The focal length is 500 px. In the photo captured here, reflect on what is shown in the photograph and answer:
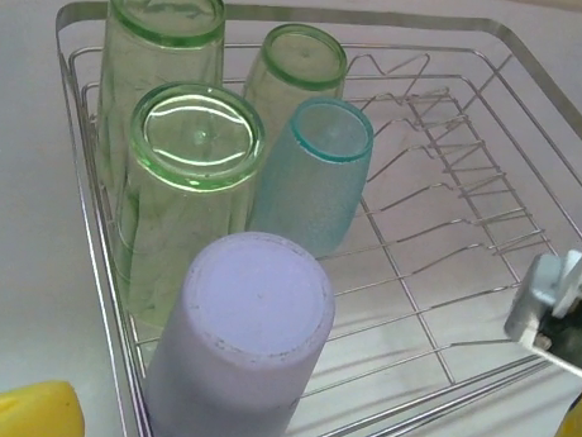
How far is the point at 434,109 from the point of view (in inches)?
21.67

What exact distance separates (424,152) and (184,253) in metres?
0.33

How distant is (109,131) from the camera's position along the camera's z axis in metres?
0.30

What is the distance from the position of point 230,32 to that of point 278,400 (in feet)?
1.40

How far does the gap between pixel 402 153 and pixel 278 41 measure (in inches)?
7.66

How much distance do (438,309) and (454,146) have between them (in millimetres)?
197

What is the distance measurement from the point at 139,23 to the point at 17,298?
191 millimetres

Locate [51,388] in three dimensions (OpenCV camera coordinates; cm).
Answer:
(-4.2, 3.0, 8.9)

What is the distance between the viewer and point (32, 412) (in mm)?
83

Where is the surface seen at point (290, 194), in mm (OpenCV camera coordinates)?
(0, -15, 314)

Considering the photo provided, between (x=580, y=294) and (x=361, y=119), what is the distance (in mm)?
195

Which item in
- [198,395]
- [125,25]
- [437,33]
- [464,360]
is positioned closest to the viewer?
[198,395]

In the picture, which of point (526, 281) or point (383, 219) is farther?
point (383, 219)

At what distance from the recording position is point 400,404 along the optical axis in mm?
347

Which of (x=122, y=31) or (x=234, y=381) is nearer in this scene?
(x=234, y=381)

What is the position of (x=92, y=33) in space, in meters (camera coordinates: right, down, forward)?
(-0.185, -0.174, 0.477)

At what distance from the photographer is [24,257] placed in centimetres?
33.9

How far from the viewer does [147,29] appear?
0.25 meters

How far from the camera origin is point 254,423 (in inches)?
8.69

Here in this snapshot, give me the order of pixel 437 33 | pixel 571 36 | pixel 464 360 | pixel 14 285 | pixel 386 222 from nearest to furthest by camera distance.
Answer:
pixel 14 285 → pixel 464 360 → pixel 386 222 → pixel 437 33 → pixel 571 36

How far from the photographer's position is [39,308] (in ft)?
1.06

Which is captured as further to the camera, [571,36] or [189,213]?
[571,36]

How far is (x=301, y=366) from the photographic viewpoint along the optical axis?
190mm
